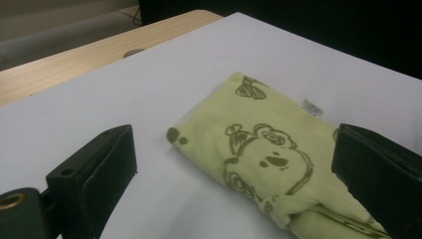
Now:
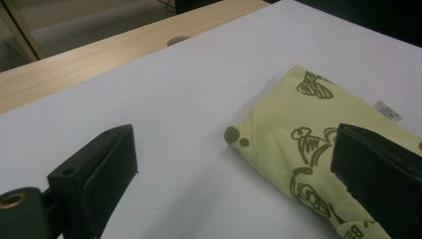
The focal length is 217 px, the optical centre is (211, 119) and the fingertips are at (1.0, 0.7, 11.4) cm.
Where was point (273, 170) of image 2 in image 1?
[208, 163]
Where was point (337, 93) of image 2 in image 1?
[270, 94]
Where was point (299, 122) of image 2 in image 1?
[232, 120]
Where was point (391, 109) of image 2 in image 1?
[315, 105]
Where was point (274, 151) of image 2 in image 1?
[209, 147]
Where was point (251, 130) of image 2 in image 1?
[190, 129]
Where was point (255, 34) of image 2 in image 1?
[205, 45]
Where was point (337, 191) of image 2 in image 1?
[256, 175]
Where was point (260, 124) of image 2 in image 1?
[198, 124]
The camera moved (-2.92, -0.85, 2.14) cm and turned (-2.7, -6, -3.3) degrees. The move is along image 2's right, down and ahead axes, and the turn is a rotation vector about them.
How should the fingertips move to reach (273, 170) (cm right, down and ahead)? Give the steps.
Match in image 1: (208, 163)
Lens distortion: small
Corrected for the turn = (208, 163) rotated by (2.7, 6, 3.3) degrees = (228, 153)
Shift in x = 228 - 273 = -45 px
Pixels from centre = 228 - 211 = 17 px
Depth = (focal length × move right - pixels from centre × move ahead) / shift = (217 × (-2.92) - 17 × 2.14) / (-45) = (-633.64 - 36.38) / (-45) = -670.02 / (-45) = 14.9 cm
Right of the camera = (x - centre x) × depth / focal length = (273 - 211) × 14.9 / 217 = 4.3 cm
Down from the camera = (y - centre y) × depth / focal length = (170 - 119) × 14.9 / 217 = 3.5 cm
Offset = (right, down, depth) - fingertips = (4.3, 3.5, 14.9) - (1.0, 0.7, 11.4) = (3.3, 2.8, 3.5) cm
Would the fingertips close on that exact spot? no
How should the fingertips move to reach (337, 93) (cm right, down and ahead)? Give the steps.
Match in image 1: (270, 94)
Lens distortion: small
Corrected for the turn = (270, 94) rotated by (2.7, 6, 3.3) degrees = (297, 87)
Shift in x = 297 - 337 = -40 px
Pixels from centre = 297 - 211 = 86 px
Depth = (focal length × move right - pixels from centre × move ahead) / shift = (217 × (-2.92) - 86 × 2.14) / (-40) = (-633.64 - 184.04) / (-40) = -817.68 / (-40) = 20.4 cm
Right of the camera ≈ 12.0 cm
Down from the camera ≈ -2.5 cm
Offset = (right, down, depth) - fingertips = (12.0, -2.5, 20.4) - (1.0, 0.7, 11.4) = (11.0, -3.2, 9.0) cm
Would the fingertips close on that exact spot? no
